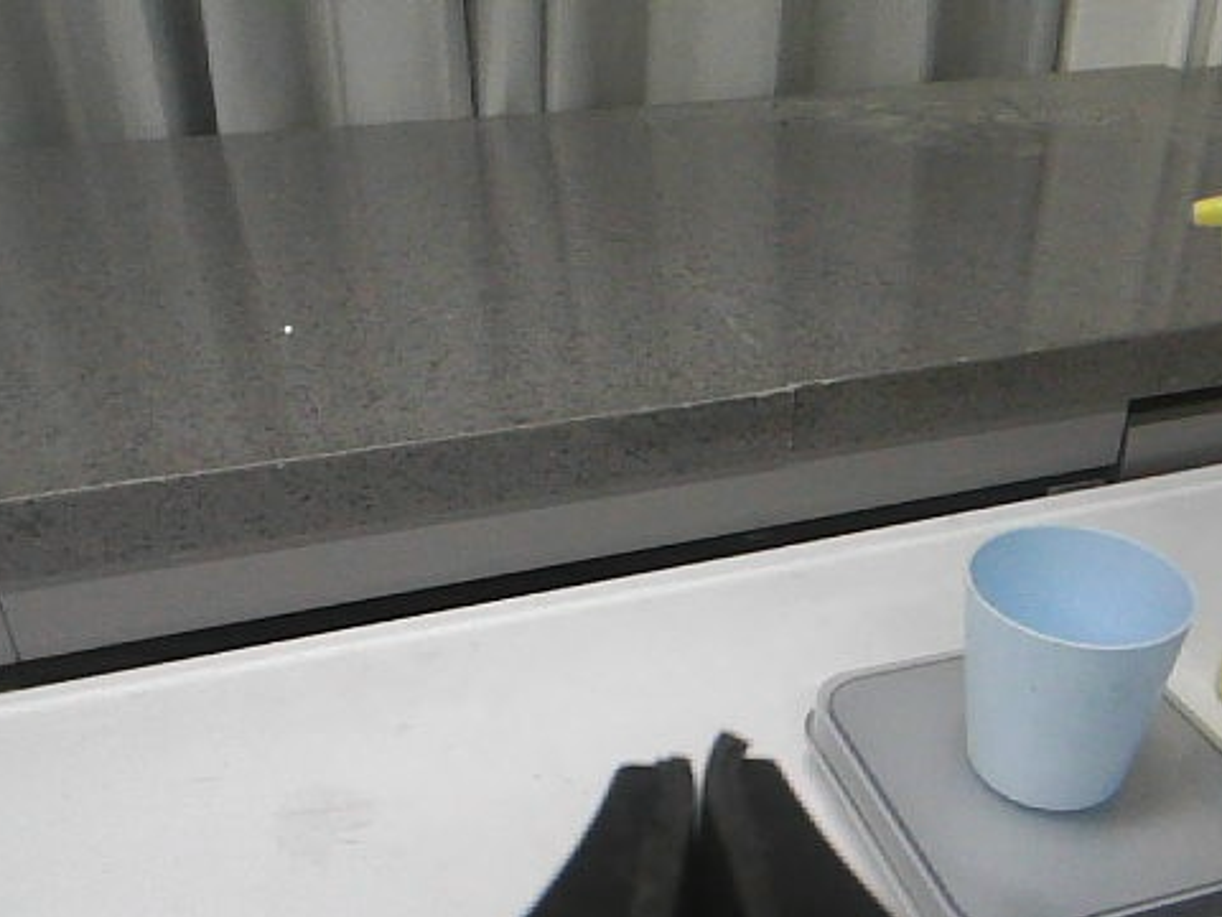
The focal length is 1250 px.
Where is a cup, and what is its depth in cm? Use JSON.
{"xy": [1080, 612], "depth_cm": 46.0}
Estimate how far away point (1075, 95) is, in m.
1.175
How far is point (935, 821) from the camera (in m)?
0.448
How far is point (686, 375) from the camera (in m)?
0.632
